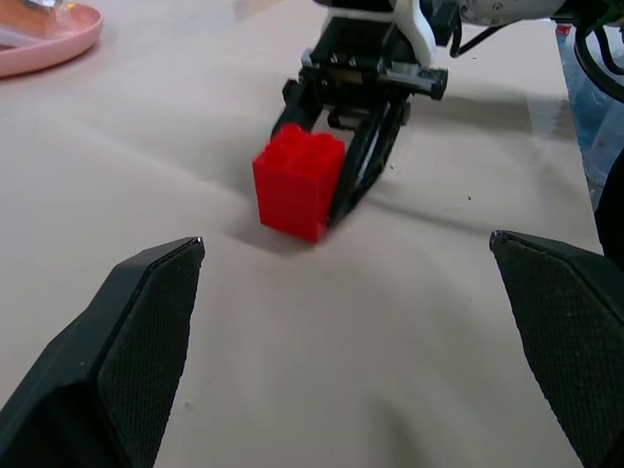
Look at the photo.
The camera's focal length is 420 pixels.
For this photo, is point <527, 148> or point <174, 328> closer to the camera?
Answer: Point <174, 328>
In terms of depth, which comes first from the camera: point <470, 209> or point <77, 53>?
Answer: Point <470, 209>
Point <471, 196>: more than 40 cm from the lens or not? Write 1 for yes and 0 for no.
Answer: 0
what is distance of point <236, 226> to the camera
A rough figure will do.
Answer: 21 cm
